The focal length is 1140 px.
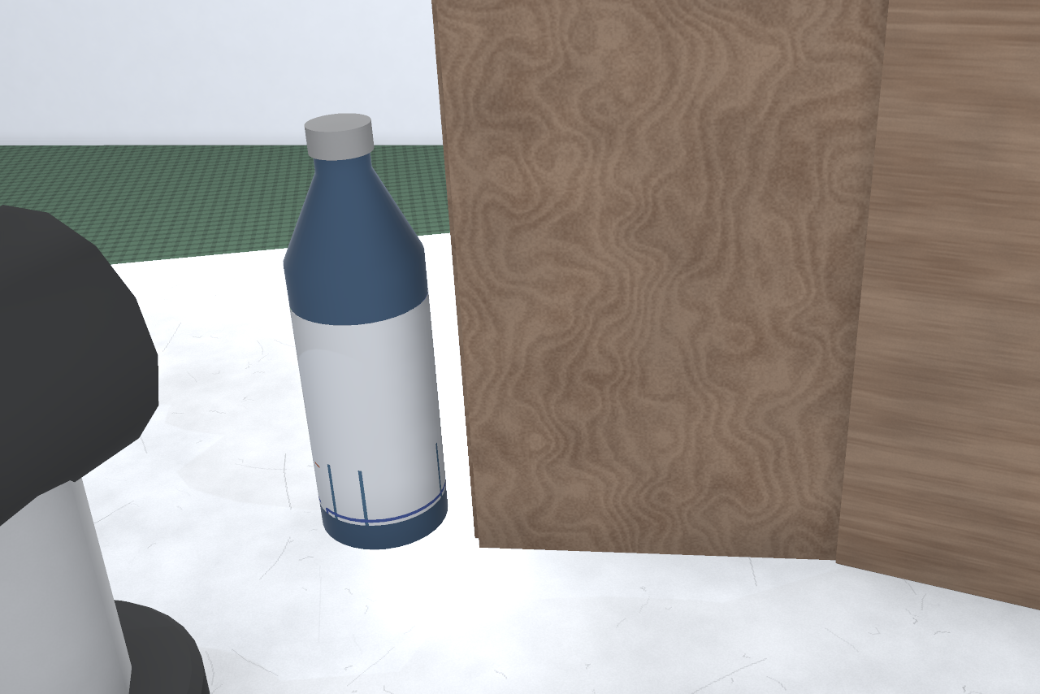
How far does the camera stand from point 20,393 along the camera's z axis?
14.16 inches

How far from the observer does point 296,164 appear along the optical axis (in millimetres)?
3437

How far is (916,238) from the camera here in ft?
1.526

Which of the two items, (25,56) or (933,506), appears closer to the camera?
(933,506)

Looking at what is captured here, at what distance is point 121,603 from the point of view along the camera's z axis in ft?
1.635

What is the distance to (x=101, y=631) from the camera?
42.6cm

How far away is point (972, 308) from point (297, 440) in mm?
390

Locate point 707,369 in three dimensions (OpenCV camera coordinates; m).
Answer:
(0.085, 0.010, 0.518)

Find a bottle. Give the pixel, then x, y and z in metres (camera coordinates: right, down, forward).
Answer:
(365, 347), at (-0.072, 0.000, 0.530)

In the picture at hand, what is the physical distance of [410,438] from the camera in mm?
561

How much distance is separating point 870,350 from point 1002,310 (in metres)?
0.056

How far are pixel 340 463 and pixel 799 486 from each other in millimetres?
222

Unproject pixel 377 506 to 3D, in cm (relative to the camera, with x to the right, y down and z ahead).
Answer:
(-7.1, 8.0, 57.0)

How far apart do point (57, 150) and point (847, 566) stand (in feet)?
11.899

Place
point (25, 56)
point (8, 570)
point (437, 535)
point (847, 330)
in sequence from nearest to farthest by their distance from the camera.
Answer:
point (8, 570)
point (847, 330)
point (437, 535)
point (25, 56)

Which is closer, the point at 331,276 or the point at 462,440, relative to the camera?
the point at 331,276

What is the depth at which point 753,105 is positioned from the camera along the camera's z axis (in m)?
0.461

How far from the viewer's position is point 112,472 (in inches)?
25.96
